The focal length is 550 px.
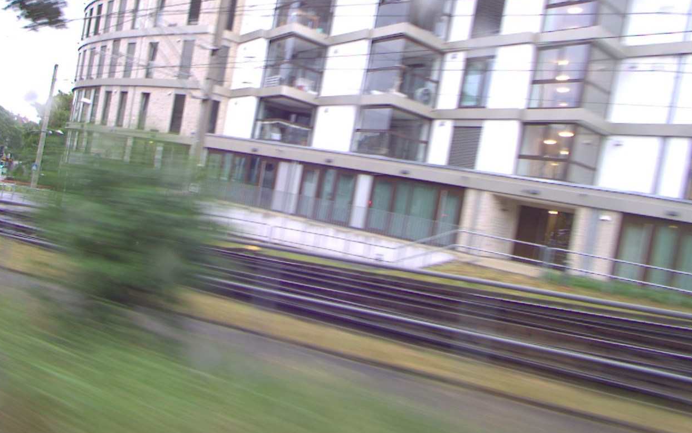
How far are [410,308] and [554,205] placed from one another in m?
13.8

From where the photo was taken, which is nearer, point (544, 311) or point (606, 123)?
point (544, 311)

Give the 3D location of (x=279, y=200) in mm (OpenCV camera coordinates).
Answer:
(-3181, -705, 25556)

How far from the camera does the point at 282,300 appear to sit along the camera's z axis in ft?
28.0

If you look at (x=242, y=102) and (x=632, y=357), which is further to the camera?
(x=242, y=102)

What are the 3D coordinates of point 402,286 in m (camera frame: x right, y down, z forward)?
(1.30, 1.59, 13.22)

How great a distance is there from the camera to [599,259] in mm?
20198

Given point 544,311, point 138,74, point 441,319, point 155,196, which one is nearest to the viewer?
point 155,196

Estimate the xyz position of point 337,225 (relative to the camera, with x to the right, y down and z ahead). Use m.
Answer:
(-0.42, 0.36, 22.97)

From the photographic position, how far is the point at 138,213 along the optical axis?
117 inches

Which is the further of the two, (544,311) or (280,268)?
(280,268)

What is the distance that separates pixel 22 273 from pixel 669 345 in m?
11.0

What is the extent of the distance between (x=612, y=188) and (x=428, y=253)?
6608 mm

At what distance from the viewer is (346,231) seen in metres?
21.6

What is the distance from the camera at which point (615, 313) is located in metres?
13.6

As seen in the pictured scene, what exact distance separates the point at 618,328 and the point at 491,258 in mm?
9918

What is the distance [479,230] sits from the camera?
2165 cm

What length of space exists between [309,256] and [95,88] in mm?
24518

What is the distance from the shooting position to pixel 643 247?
19.9 meters

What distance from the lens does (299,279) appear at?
41.5ft

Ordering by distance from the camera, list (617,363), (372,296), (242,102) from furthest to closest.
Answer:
1. (242,102)
2. (372,296)
3. (617,363)

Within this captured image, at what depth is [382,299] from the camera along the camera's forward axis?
34.5 ft

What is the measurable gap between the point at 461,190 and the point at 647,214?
6187mm
